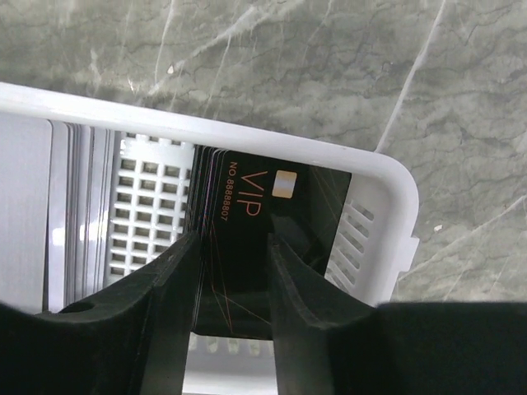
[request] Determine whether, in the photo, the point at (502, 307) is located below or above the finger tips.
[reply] below
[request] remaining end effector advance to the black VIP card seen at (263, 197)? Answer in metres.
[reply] 0.012 metres
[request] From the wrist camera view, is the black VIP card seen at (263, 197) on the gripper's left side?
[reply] no
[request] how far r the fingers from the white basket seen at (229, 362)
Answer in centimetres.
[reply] 5.1 centimetres
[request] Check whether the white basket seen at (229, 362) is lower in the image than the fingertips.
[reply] yes
